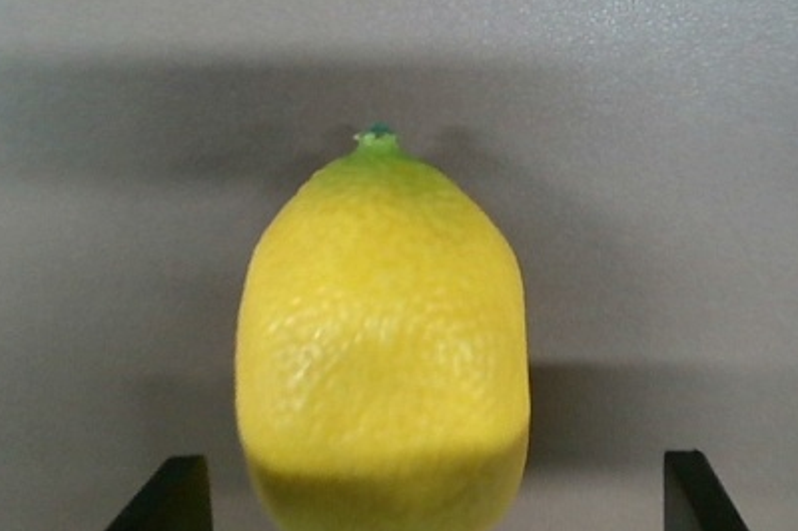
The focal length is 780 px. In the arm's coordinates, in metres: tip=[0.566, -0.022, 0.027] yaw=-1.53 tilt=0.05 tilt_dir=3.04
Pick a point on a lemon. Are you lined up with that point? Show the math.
Lemon: pixel (382, 342)
Where the gripper would land: (438, 464)
Error right in the picture ≈ -0.009 m
Error up in the picture ≈ 0.034 m
Picture right, in the arm's axes = (cos(yaw), sin(yaw)) = (cos(-1.53), sin(-1.53)) = (0.041, -0.999)
Picture up, in the arm's axes = (-sin(yaw), cos(yaw)) = (0.999, 0.041)
Move = error right · picture right + error up · picture up = -0.009 · (0.041, -0.999) + 0.034 · (0.999, 0.041) = (0.034, 0.010) m
Goal = tip + move = (0.566, -0.022) + (0.034, 0.010) = (0.600, -0.012) m
Length of the move = √(0.034² + 0.010²) = 0.035 m
Lined up (within 0.02 m)? 0.035 ≥ 0.02, so no
